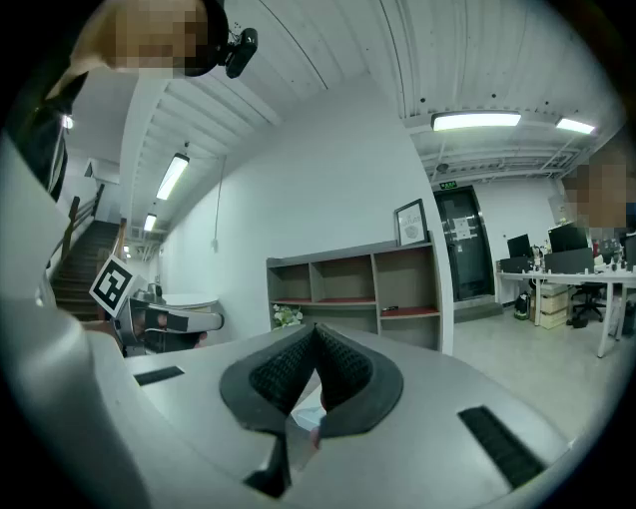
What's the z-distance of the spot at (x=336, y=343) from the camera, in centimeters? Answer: 8.3 centimeters.
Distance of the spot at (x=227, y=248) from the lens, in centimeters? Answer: 137.0 centimeters.
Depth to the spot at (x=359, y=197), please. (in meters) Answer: 0.800 meters.
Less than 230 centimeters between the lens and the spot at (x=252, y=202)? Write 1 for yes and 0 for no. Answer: 1
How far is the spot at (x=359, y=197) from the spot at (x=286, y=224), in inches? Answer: 20.8 inches.
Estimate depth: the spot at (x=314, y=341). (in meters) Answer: 0.100 meters.
